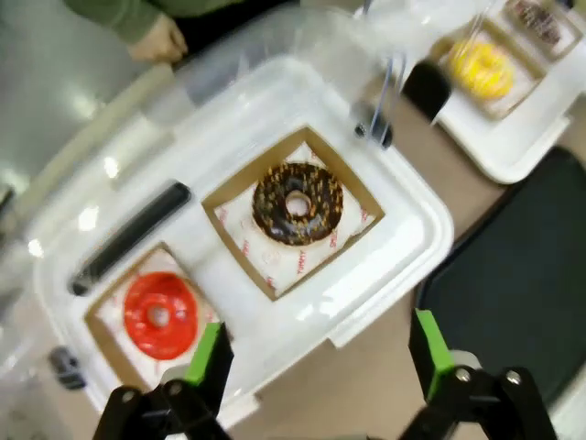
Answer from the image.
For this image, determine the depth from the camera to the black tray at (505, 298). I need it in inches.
The camera is 13.0 in from the black tray at (505, 298).

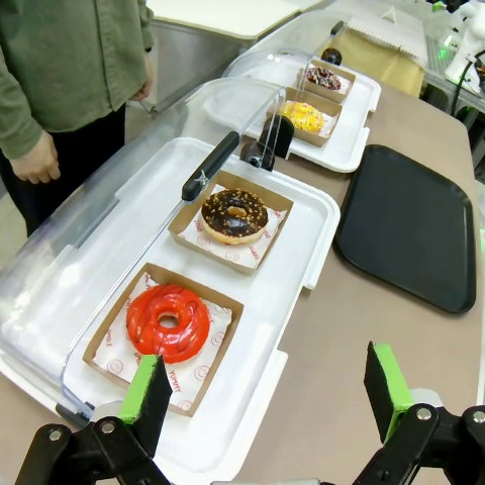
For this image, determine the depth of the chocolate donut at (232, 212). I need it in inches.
The camera is 20.4 in from the chocolate donut at (232, 212).

